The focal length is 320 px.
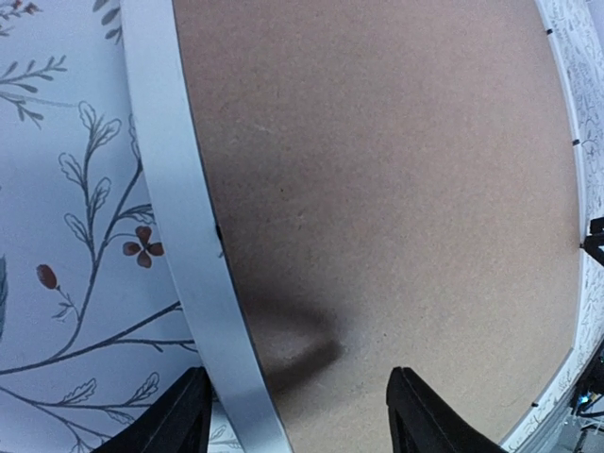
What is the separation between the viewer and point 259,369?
9.4 centimetres

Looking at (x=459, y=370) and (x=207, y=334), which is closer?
(x=207, y=334)

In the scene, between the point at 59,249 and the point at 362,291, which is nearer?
the point at 59,249

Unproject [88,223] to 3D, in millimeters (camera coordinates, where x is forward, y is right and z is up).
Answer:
(80, -61, 0)

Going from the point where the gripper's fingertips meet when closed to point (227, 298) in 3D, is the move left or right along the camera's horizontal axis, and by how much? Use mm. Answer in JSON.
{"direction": "left", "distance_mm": 19}

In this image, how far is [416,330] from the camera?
0.124 m

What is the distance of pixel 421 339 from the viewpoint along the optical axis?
126 mm

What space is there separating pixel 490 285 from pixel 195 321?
14.5 cm

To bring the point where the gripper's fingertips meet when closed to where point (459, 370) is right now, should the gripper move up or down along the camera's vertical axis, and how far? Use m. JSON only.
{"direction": "down", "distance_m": 0.025}

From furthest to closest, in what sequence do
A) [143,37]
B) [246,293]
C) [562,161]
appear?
[562,161]
[246,293]
[143,37]

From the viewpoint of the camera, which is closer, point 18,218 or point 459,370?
point 18,218

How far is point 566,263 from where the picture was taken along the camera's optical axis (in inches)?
8.25

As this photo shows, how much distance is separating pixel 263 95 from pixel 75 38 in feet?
0.216

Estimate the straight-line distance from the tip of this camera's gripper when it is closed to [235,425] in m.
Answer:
0.025

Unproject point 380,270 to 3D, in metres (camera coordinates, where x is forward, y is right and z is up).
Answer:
(0.113, 0.030, -0.017)

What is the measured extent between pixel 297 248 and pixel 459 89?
4.30 inches

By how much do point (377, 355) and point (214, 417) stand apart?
65 mm

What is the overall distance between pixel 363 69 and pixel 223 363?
0.356 feet

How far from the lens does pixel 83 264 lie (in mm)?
80

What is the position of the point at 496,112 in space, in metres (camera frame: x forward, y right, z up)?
(0.146, 0.108, 0.060)

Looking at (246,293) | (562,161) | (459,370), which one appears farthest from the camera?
(562,161)

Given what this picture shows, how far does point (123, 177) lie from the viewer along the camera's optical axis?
0.084m

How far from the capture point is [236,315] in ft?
0.276

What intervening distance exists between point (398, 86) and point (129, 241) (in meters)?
0.110

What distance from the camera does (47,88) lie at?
0.071m

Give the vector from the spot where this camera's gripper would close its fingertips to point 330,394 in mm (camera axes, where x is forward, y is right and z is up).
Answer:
(14, 11, -12)

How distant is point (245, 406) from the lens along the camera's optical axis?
3.43 inches
